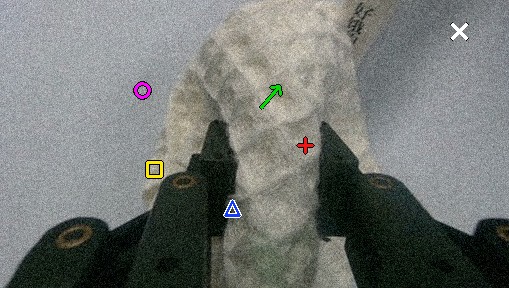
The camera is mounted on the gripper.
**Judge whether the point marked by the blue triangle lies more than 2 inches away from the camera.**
yes

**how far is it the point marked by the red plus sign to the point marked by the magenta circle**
4.9 inches

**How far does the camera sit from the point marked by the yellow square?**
4.5 inches

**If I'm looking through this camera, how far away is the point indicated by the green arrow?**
3.2 inches

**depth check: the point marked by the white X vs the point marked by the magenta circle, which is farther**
the point marked by the white X

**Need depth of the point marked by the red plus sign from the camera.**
3.0 inches

